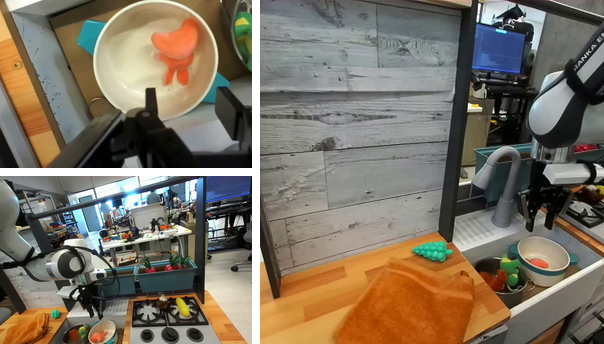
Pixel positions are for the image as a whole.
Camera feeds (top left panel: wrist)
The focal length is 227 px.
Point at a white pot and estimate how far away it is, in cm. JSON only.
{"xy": [127, 68], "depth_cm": 27.5}
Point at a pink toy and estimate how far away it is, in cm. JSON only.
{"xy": [177, 43], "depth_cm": 23.5}
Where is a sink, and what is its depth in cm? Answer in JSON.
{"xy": [50, 68], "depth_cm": 24.4}
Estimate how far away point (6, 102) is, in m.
0.20
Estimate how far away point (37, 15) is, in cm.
25.3
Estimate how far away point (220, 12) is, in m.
0.27
